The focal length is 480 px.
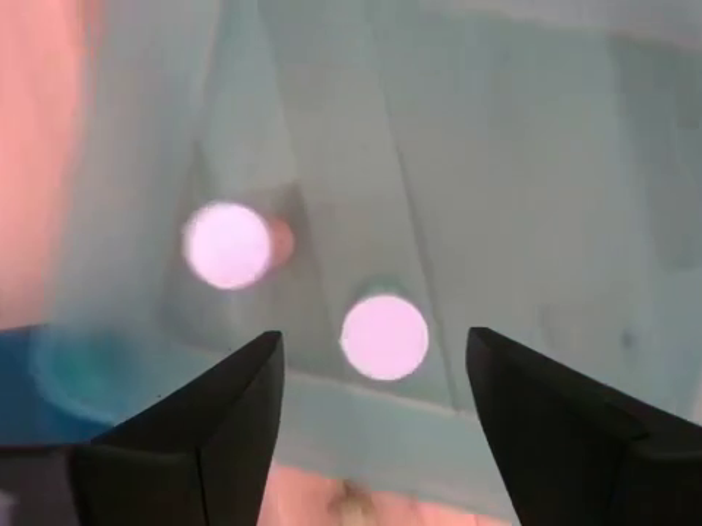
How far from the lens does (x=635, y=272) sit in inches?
8.03

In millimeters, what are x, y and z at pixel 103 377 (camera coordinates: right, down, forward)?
(-119, 55, 220)

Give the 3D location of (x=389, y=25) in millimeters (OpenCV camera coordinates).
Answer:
(16, -102, 204)

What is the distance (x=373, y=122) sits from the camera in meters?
0.206

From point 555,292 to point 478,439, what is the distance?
0.072m

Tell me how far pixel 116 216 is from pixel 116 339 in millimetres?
59

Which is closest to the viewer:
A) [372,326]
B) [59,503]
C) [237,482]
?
[59,503]

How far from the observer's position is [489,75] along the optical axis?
7.99 inches

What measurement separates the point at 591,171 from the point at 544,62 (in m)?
0.050

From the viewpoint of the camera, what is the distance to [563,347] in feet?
0.679

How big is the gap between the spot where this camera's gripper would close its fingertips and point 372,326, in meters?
0.043

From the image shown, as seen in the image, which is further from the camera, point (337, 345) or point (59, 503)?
point (337, 345)

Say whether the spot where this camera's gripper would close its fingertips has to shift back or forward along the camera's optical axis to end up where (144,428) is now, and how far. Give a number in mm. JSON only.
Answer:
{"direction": "back", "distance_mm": 49}

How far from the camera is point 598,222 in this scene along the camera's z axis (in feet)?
0.669

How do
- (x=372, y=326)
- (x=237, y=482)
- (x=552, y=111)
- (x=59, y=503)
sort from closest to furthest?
(x=59, y=503) < (x=237, y=482) < (x=372, y=326) < (x=552, y=111)

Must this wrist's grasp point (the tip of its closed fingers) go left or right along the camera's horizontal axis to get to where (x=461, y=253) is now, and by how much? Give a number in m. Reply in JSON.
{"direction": "right", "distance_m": 0.043}

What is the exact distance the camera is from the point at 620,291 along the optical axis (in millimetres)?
205

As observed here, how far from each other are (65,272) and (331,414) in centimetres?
14.6

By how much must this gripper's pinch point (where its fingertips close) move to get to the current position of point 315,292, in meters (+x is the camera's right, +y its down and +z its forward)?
(-0.021, -0.007, 0.103)

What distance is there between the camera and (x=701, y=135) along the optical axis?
0.200 metres

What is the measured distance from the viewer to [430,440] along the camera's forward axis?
0.212 m

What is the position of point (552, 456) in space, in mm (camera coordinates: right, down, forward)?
(30, 29, 72)

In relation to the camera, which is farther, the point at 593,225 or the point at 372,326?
the point at 593,225

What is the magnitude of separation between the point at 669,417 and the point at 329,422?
6.53 inches

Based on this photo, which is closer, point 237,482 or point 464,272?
point 237,482

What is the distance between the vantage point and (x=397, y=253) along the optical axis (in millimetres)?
209

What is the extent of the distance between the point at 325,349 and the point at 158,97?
138mm
